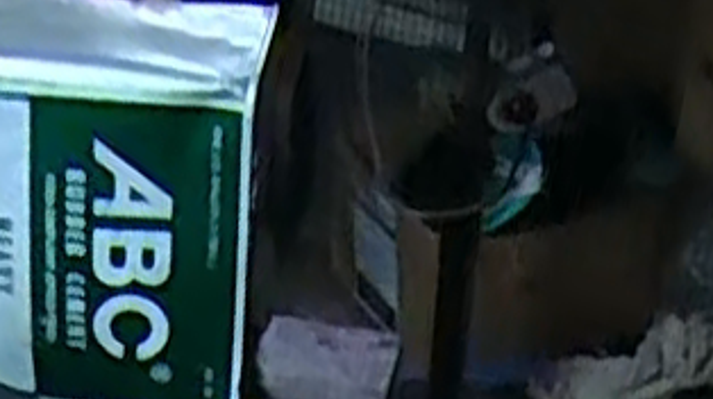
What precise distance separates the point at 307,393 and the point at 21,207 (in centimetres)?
15.6

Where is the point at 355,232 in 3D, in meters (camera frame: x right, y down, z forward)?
(-0.002, 0.046, 2.035)

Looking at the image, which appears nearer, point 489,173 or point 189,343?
point 189,343

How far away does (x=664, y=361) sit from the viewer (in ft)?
6.120

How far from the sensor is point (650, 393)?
1.771m

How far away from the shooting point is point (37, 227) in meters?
0.546

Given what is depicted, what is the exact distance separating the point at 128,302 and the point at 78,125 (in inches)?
2.88

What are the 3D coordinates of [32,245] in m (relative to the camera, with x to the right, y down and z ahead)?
(-0.124, 0.018, 0.549)

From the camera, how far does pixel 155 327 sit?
1.839ft

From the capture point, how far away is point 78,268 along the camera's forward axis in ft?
1.812

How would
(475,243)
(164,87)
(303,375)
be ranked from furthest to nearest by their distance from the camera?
(475,243)
(303,375)
(164,87)

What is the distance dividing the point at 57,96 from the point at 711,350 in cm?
147.3

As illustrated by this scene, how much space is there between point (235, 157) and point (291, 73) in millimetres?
1746

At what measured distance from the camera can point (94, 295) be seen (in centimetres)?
55.7

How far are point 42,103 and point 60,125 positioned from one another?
11mm

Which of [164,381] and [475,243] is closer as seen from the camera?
[164,381]

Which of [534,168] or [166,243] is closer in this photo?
[166,243]

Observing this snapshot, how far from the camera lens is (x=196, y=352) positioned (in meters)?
0.565

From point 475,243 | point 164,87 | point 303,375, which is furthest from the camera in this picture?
point 475,243

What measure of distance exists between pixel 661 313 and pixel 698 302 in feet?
0.168

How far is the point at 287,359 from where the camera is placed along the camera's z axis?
643 millimetres

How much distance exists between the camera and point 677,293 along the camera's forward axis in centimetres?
188.0

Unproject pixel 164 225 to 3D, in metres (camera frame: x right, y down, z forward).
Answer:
(-0.073, 0.010, 0.543)
